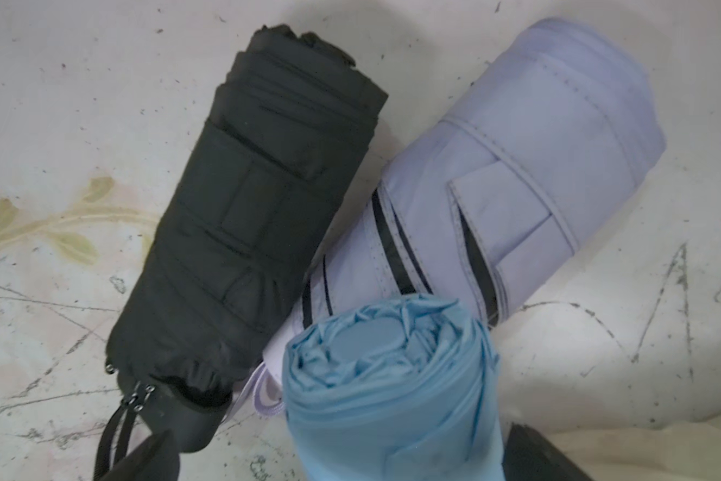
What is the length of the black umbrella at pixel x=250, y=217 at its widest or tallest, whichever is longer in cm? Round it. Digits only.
15

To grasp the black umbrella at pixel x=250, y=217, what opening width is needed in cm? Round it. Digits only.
5

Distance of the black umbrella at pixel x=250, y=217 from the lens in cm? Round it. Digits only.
12

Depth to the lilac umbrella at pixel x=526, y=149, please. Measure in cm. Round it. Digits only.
12

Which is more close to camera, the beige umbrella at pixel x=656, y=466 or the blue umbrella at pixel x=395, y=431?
blue umbrella

